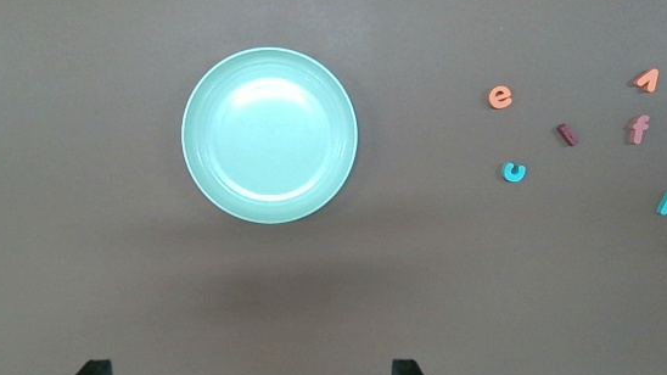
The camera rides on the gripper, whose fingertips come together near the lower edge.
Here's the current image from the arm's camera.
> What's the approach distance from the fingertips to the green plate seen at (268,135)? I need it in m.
0.393
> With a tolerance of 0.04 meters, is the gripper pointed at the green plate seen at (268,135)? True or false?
False.
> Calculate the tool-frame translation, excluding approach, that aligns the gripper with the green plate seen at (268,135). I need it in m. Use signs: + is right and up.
[-0.008, 0.093]
